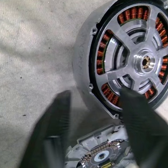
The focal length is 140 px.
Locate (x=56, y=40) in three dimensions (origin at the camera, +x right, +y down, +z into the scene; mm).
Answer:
(-20, -31, 96)

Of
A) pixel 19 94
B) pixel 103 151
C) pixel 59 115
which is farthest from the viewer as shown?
pixel 103 151

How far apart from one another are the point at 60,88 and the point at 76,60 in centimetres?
2.5

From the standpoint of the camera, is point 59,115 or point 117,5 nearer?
point 59,115

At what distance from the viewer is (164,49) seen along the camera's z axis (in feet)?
0.378

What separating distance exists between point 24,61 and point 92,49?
46 millimetres

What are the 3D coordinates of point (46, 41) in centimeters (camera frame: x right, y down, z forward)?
(-2.5, -2.9, 9.4)

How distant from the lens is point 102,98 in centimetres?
10.2

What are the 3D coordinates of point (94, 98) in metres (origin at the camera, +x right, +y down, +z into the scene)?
(0.008, 0.010, 0.100)

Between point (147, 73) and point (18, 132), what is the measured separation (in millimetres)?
108

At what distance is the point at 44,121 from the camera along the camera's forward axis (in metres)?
0.067

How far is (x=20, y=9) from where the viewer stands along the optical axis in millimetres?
84

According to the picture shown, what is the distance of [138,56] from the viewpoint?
4.03 inches

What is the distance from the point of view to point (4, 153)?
9.8 centimetres

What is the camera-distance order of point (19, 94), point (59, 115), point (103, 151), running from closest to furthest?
1. point (59, 115)
2. point (19, 94)
3. point (103, 151)

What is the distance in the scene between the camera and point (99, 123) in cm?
13.4

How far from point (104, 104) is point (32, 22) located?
0.248ft

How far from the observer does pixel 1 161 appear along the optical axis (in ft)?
0.324

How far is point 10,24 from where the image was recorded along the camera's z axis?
83 mm

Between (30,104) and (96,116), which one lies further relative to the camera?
(96,116)

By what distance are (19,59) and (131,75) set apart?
0.268ft

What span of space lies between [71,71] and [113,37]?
0.040 metres
